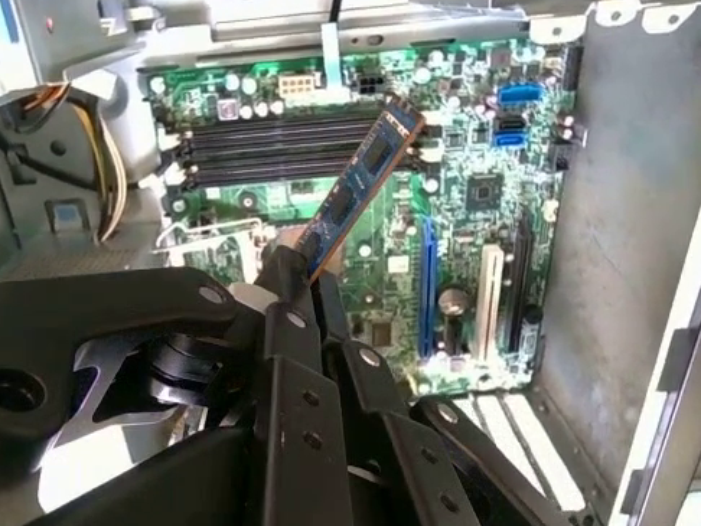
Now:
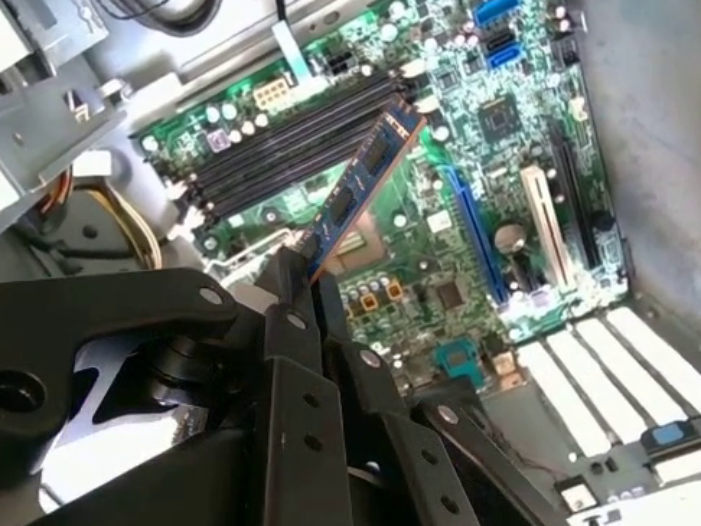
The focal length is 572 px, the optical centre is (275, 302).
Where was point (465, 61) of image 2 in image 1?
[475, 129]
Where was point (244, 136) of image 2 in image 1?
[255, 115]
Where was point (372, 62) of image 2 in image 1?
[397, 96]
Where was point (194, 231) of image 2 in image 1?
[168, 187]
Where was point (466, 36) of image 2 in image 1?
[486, 108]
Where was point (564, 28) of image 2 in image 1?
[567, 136]
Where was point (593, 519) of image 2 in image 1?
out of view
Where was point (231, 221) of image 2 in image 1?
[208, 191]
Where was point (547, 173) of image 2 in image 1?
[505, 256]
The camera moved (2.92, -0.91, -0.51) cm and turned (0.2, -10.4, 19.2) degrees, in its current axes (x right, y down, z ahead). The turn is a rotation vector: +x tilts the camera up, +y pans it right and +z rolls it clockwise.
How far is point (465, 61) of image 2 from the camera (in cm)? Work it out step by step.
Same point in image 1: (475, 129)
Lens distortion: small
With the camera's turn undone = (475, 129) rotated by (-0.2, 10.4, -19.2) degrees = (523, 40)
Shift in x = 523 - 465 = 58 px
Pixels from centre = 523 - 275 = 248 px
Depth = (focal length · move right - pixels from centre · move ahead) / shift = (572 · 2.92 - 248 · (-0.51)) / 58 = (1670.24 - (-126.48)) / 58 = 1796.72 / 58 = 31.0 cm
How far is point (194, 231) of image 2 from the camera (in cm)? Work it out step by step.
Same point in image 1: (168, 187)
Lens distortion: small
With the camera's turn undone = (168, 187) rotated by (-0.2, 10.4, -19.2) degrees = (241, 215)
Shift in x = 241 - 194 = 47 px
Pixels from centre = 241 - 275 = -34 px
Depth = (focal length · move right - pixels from centre · move ahead) / shift = (572 · 2.92 - (-34) · (-0.51)) / 47 = (1670.24 - 17.34) / 47 = 1652.9 / 47 = 35.2 cm
